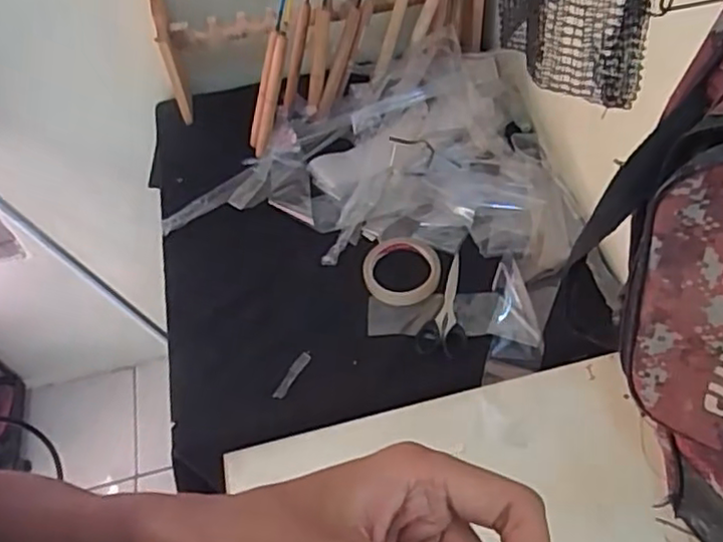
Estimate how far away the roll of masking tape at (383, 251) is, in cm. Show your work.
Edges: (362, 271), (441, 271)
True span across the line of sight ≈ 10.0 cm
Apparent span = 441 - 362 = 79 px
Focal length ≈ 660 px
Distance from the camera = focal length · true span / apparent span = 660 · 10.0 / 79 = 83.5 cm
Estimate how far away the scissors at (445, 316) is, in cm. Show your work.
Edges: (460, 254), (416, 347)
True span across the line of sight ≈ 12.5 cm
Apparent span = √((460 - 416)² + (347 - 254)²) = 103 px
Distance from the camera = focal length · true span / apparent span = 660 · 12.5 / 103 = 80.1 cm
